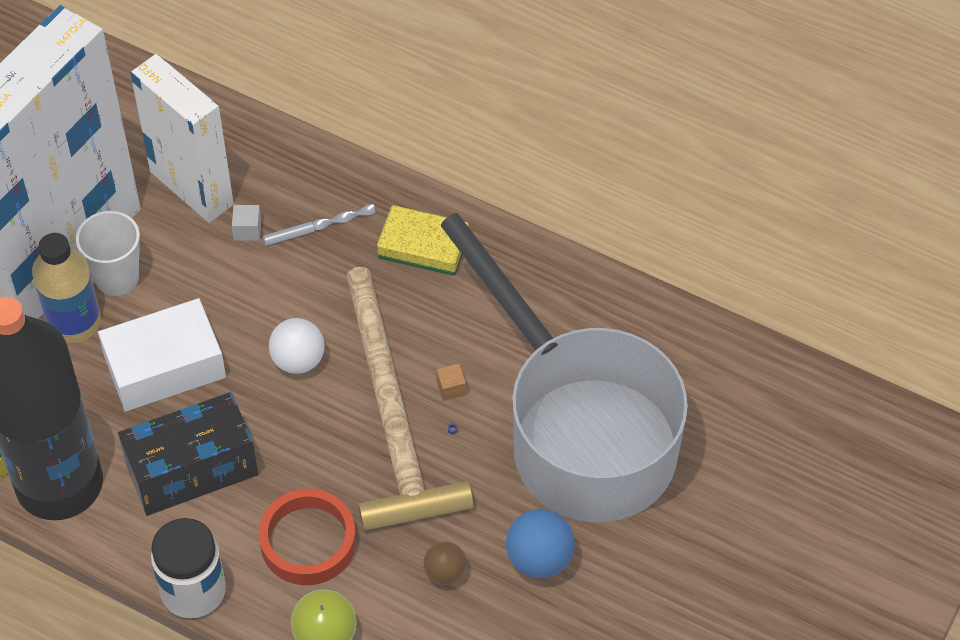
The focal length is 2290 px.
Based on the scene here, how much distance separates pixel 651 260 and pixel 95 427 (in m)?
1.136

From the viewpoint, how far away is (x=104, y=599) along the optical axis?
9.689ft

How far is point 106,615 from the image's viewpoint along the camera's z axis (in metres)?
2.941

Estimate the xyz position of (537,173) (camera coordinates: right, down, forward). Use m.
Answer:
(0.084, -0.213, 3.325)

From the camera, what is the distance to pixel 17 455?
7.076 ft

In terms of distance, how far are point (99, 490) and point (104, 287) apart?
0.234 meters

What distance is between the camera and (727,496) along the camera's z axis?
7.467 ft

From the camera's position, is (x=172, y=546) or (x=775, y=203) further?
(x=775, y=203)

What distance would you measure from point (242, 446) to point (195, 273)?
266 millimetres

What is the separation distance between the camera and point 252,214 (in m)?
2.428

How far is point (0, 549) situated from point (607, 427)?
40.67 inches

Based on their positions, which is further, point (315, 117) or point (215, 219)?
point (315, 117)

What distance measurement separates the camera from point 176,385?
2.325 m

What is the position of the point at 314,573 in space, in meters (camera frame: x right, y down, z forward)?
(-0.159, 0.244, 2.203)

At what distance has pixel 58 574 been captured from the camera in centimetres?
297.2

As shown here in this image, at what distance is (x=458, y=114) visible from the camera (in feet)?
11.100

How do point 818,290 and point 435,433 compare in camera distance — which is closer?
point 435,433
